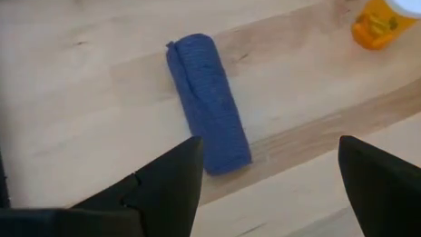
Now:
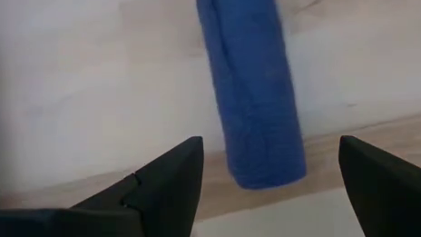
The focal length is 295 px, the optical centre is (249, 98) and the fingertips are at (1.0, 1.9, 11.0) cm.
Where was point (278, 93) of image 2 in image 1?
[227, 111]
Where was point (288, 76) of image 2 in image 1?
[232, 100]
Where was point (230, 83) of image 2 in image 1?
[196, 106]
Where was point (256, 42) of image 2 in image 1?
[210, 81]
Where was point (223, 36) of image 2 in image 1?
[189, 79]
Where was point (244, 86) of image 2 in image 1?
[206, 107]
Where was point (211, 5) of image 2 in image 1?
[179, 61]
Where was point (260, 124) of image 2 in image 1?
[219, 130]
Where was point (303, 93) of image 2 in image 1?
[244, 113]
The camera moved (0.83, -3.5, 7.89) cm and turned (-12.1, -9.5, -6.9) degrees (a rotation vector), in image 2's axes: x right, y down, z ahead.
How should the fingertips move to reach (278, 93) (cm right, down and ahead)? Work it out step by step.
Match in image 1: (227, 111)
Lens distortion: small
Without the rotation = (227, 111) rotated by (12.1, 9.5, 6.9) degrees = (279, 48)
Shift in y = 48 - 93 = -45 px
Pixels from centre = 48 - 98 = -50 px
Depth = (focal length * move down - pixels from centre * move ahead) / shift = (295 * (-3.5) - (-50) * 7.89) / (-45) = (-1032.5 - (-394.5)) / (-45) = -638 / (-45) = 14.2 cm
Right of the camera = (x - centre x) * depth / focal length = (278 - 249) * 14.2 / 295 = 1.4 cm
Down from the camera = (y - centre y) * depth / focal length = (93 - 98) * 14.2 / 295 = -0.2 cm
From the fingertips = (right, down, depth) - fingertips = (1.4, -0.2, 14.2) - (1.0, 1.9, 11.0) = (0.4, -2.1, 3.2) cm
Between the fingers? no
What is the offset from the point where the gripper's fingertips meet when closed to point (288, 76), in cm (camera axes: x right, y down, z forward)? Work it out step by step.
Match in image 1: (232, 100)
Lens distortion: small
Without the rotation = (232, 100) rotated by (12.1, 9.5, 6.9) degrees = (285, 38)
Shift in y = 38 - 76 = -38 px
Pixels from centre = 38 - 98 = -60 px
Depth = (focal length * move down - pixels from centre * move ahead) / shift = (295 * (-3.5) - (-60) * 7.89) / (-38) = (-1032.5 - (-473.4)) / (-38) = -559.1 / (-38) = 14.7 cm
Right of the camera = (x - centre x) * depth / focal length = (288 - 249) * 14.7 / 295 = 1.9 cm
Down from the camera = (y - centre y) * depth / focal length = (76 - 98) * 14.7 / 295 = -1.1 cm
From the fingertips = (right, down, depth) - fingertips = (1.9, -1.1, 14.7) - (1.0, 1.9, 11.0) = (0.9, -3.0, 3.7) cm
Between the fingers? no
